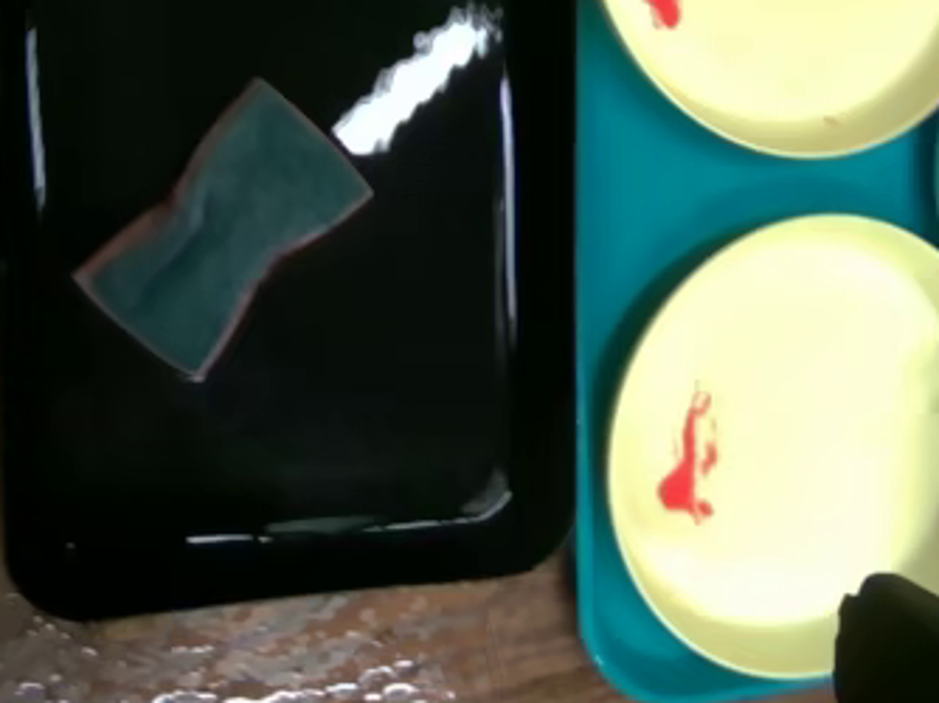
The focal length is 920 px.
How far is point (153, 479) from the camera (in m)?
0.320
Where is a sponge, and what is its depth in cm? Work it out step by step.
Pixel: (223, 229)
Edges: (130, 334), (318, 130)
Span in the image = sqrt((318 - 130)^2 + (334 - 130)^2) = 277 px
Physical span: about 9.4 cm
Distance from the camera = focal length * physical span / span in the image = 920 * 9.4 / 277 = 31.2 cm
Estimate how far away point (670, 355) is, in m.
0.362
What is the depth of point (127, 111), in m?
0.309
